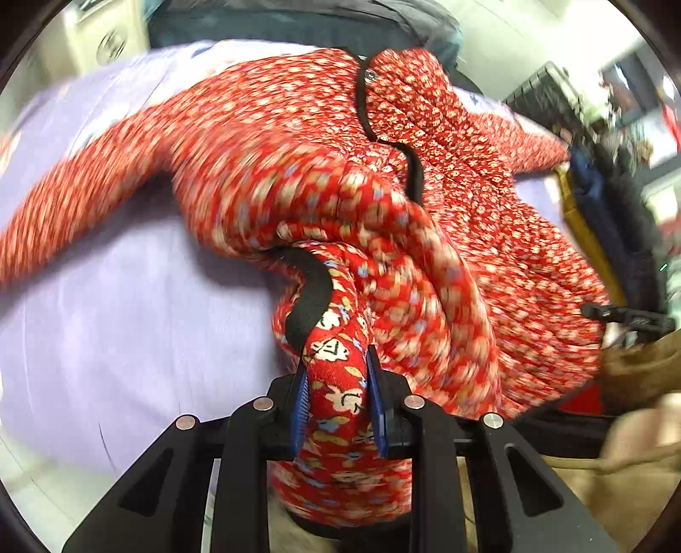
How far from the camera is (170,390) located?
0.22 metres

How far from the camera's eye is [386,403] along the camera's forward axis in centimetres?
8.5

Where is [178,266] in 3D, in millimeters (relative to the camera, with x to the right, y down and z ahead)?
(-173, -23, 243)

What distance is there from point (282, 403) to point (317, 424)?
0.087ft

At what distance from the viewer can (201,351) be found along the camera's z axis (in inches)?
9.31

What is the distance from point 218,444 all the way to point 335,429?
0.167 feet

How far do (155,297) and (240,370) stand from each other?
0.12 metres

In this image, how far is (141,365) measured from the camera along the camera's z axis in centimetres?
21.1

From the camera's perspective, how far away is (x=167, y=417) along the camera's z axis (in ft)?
0.67

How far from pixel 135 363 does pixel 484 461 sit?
0.30 meters

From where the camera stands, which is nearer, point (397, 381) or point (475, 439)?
point (475, 439)

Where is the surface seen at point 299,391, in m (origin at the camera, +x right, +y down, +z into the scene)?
(-0.015, 0.039, 0.093)

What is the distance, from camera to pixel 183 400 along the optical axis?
21.9cm

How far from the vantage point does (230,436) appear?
2.47 inches

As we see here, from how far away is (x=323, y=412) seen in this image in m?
0.10

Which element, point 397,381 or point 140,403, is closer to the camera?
point 397,381
